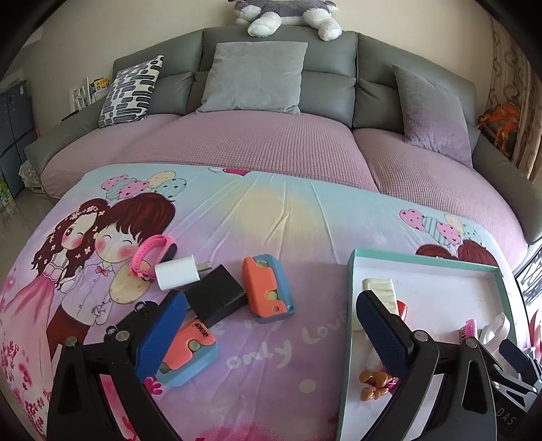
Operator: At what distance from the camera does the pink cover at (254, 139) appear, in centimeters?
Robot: 48.4 cm
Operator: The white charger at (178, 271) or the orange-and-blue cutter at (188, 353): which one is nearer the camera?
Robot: the orange-and-blue cutter
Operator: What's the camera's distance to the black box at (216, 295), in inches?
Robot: 7.1 in
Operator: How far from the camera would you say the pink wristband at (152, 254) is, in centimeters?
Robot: 23.4 cm
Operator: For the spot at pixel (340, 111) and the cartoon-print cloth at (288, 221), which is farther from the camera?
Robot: the spot at pixel (340, 111)
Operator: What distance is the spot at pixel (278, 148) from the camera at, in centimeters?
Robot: 45.7 cm
